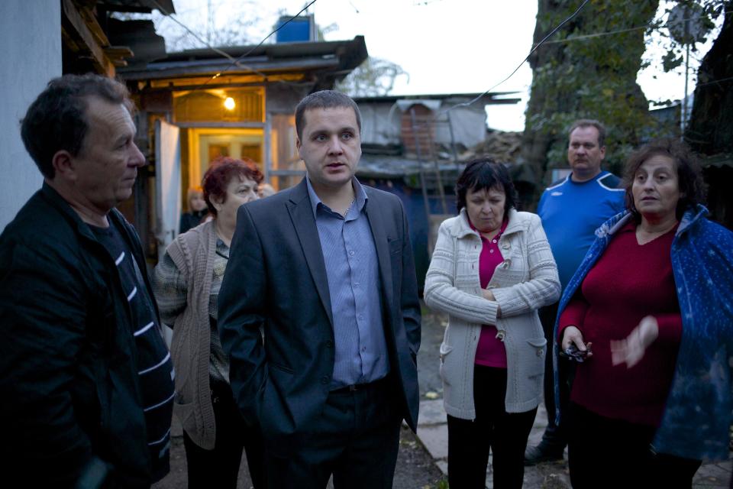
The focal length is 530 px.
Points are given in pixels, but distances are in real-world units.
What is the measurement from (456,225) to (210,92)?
6464 mm

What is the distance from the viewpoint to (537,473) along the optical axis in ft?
12.1

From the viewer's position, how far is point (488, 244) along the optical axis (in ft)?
9.82

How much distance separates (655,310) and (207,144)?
866 cm

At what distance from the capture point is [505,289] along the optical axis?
2834mm

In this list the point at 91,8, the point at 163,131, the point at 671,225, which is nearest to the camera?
the point at 671,225

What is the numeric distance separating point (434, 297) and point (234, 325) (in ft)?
4.07

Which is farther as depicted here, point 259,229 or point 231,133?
point 231,133

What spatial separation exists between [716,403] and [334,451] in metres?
1.62

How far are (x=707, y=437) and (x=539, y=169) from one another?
7811 millimetres

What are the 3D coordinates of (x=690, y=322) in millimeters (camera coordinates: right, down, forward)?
(1363, 329, 2236)

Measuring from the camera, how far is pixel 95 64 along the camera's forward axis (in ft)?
16.2

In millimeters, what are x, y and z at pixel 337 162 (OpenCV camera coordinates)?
(-119, -333, 2160)

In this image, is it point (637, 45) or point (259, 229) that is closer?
point (259, 229)

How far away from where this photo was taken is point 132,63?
641cm

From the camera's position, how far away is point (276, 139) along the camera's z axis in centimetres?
830

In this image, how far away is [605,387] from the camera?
2529 mm

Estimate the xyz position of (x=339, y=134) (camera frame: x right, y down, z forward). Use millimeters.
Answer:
(-110, -446, 2164)

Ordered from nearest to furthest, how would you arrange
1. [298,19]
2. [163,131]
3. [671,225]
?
1. [671,225]
2. [163,131]
3. [298,19]

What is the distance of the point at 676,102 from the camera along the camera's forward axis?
4977 mm

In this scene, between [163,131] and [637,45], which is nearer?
[637,45]

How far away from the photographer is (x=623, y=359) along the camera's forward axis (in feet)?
7.79

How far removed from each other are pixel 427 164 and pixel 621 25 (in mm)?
7052
